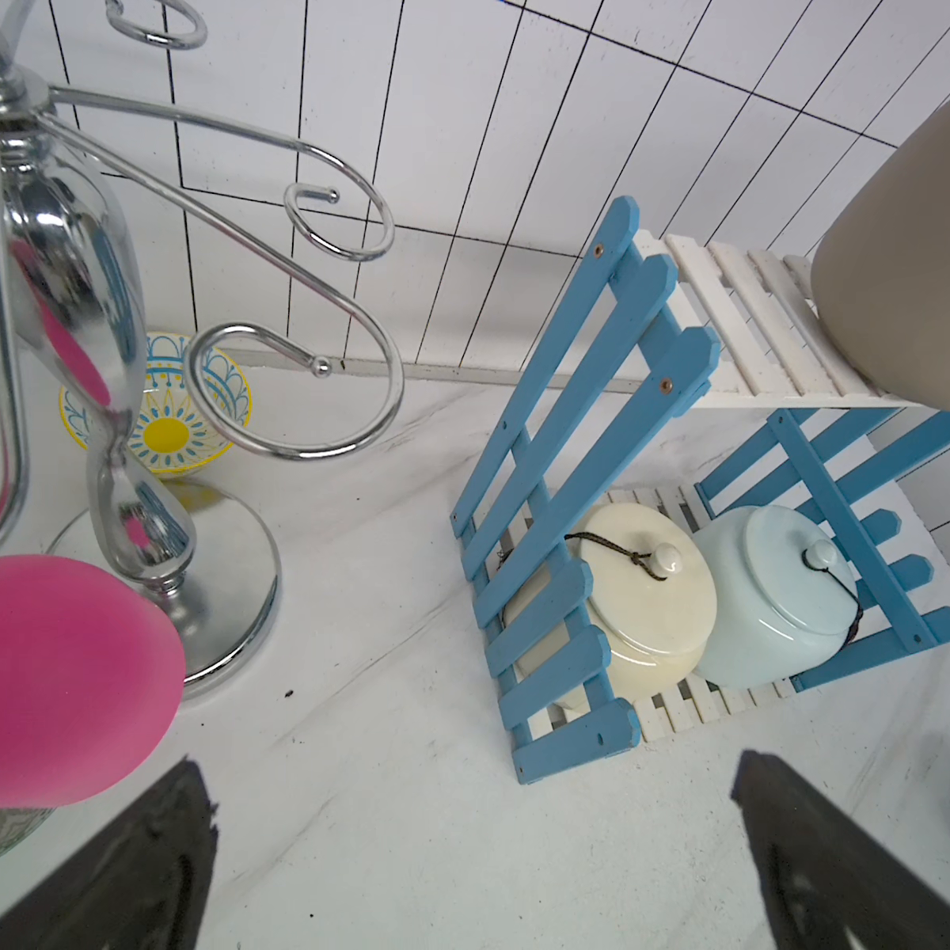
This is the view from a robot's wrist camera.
Operator: In this wrist-cam shot, is the chrome stand at <18, 203> on the left or the right side of the fingers? Use a full sentence.
Robot: Horizontally, the chrome stand at <18, 203> is offset from the gripper to the left.
Operator: Using the camera on my hand, how far up or down is the chrome stand at <18, 203> from where I point in millimetres? Use a full sentence.
Robot: In the gripper frame, the vertical correction needed to align with the chrome stand at <18, 203> is 85 millimetres up.
Operator: The chrome stand at <18, 203> is how far from the camera in millimetres? Use a full sentence.
Robot: The chrome stand at <18, 203> appears at a camera distance of 145 millimetres.
